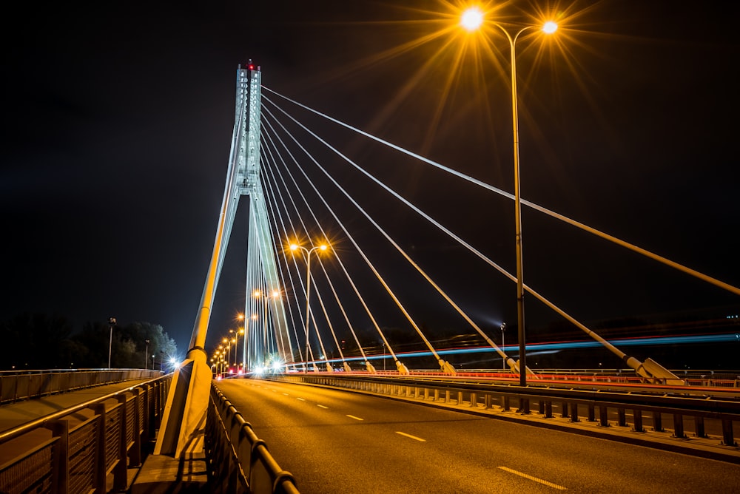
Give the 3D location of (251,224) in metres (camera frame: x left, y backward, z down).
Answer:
(12.31, -64.69, -2.35)

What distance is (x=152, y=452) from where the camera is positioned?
11969 mm

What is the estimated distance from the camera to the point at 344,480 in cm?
888

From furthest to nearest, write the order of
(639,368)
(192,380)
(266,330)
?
(266,330) > (639,368) > (192,380)

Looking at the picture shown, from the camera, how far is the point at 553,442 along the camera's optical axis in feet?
41.4

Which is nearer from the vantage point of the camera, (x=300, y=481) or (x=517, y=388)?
(x=300, y=481)

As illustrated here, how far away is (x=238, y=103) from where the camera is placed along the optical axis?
54.5 metres

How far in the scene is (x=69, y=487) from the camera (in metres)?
5.31

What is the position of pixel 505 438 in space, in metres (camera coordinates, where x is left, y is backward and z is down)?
(-2.92, -13.40, 4.13)

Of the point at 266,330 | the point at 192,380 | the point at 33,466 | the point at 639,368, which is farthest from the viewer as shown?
the point at 266,330

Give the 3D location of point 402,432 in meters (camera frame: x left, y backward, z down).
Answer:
(-0.77, -14.56, 4.35)

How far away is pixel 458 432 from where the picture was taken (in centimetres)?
1452

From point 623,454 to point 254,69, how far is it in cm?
5126

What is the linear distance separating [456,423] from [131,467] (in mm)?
9297

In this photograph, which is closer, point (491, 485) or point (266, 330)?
point (491, 485)

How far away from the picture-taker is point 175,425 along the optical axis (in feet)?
36.2

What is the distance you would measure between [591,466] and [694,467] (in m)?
1.53

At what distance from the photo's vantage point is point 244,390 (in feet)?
137

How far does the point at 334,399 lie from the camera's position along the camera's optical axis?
2808cm

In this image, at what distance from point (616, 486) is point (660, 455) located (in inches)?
126

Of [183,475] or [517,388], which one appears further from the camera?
[517,388]

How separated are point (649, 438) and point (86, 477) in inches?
420

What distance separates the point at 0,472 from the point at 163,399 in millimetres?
16444
